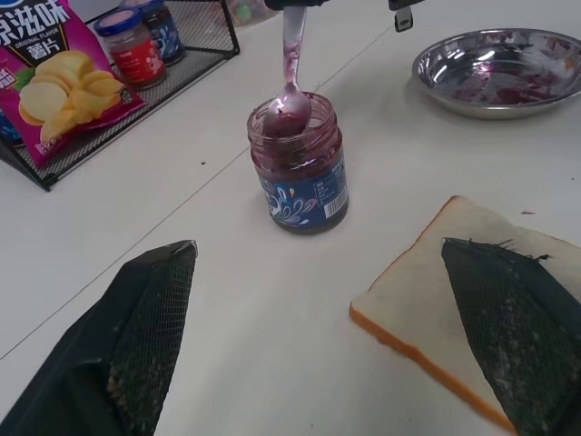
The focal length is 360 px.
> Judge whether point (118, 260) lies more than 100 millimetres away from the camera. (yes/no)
Yes
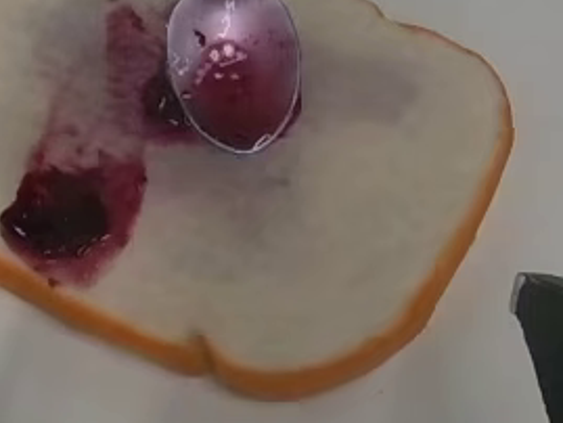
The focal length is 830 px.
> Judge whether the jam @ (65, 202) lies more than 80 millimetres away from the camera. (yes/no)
Yes
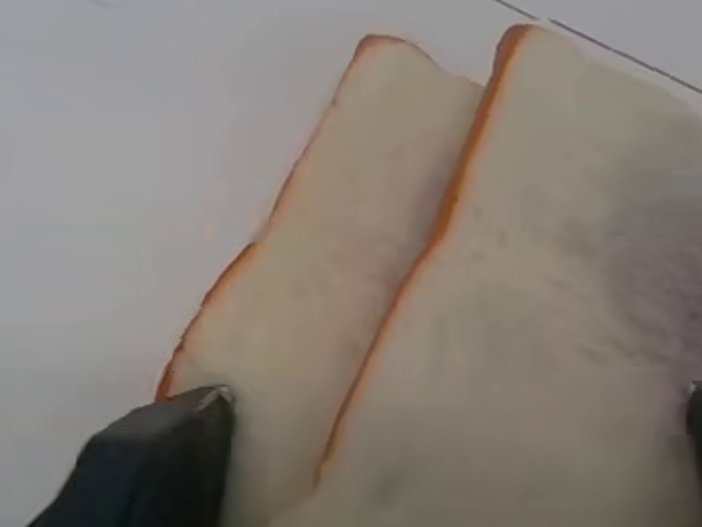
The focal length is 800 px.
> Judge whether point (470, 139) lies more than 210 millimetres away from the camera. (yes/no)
No
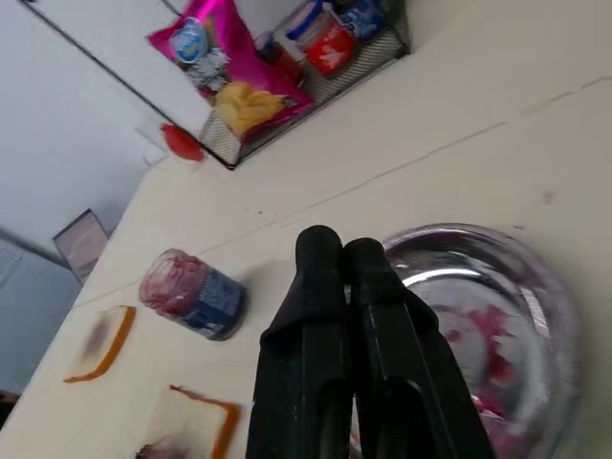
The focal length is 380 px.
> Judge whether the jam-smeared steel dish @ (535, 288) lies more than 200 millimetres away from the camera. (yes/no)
No
